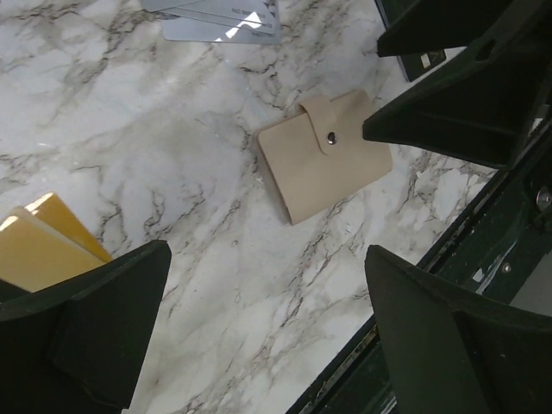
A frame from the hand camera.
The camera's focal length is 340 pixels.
pixel (537, 38) to pixel (38, 355) dist (cm): 18.7
pixel (269, 390) to pixel (429, 333) dist (cm): 23.9
pixel (309, 207) to pixel (145, 212) dist (cm): 12.1
farther target (pixel (358, 281), pixel (309, 207)): pixel (358, 281)
